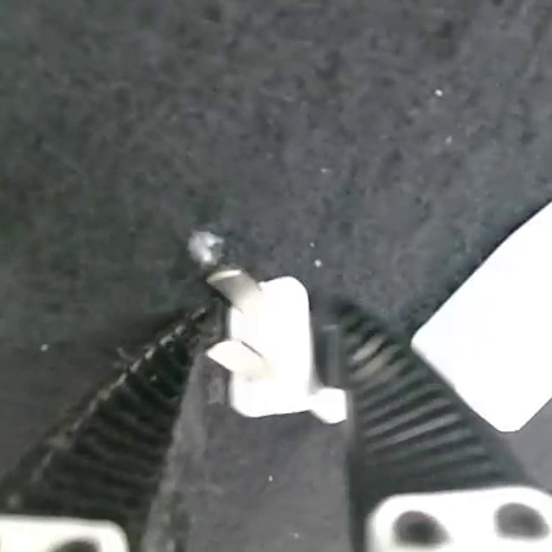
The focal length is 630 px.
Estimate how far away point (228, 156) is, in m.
0.104
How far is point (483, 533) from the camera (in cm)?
7.5
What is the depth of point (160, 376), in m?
0.104
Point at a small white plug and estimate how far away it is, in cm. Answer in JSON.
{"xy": [271, 358], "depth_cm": 11.8}
